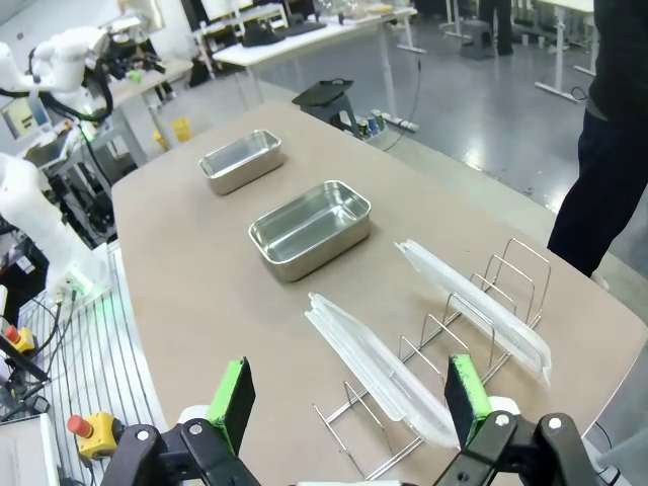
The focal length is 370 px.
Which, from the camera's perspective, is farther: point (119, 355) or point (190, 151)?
point (190, 151)

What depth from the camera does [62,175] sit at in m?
1.96

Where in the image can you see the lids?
(387, 367)

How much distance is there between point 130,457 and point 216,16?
528.5cm

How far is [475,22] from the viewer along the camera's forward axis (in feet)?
11.02

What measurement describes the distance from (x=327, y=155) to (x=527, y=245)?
1.564 ft

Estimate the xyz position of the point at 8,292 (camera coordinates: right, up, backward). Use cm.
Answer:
(-191.4, -24.6, -161.6)

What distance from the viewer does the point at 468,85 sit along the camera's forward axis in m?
2.95

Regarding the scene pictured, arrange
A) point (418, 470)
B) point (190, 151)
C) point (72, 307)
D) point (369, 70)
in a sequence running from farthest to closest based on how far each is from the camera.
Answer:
point (369, 70) → point (190, 151) → point (72, 307) → point (418, 470)

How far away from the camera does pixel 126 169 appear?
8.891 feet

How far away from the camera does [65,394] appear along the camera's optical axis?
0.66 metres

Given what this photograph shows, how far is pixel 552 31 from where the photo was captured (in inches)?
128.30

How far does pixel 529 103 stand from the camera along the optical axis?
8.348 ft

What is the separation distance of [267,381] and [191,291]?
0.779 feet

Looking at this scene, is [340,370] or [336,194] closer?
[340,370]

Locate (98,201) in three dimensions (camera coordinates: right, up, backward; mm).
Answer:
(-1695, 372, -2377)

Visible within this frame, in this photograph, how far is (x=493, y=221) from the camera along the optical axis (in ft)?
1.84

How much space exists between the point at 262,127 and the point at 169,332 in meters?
0.66
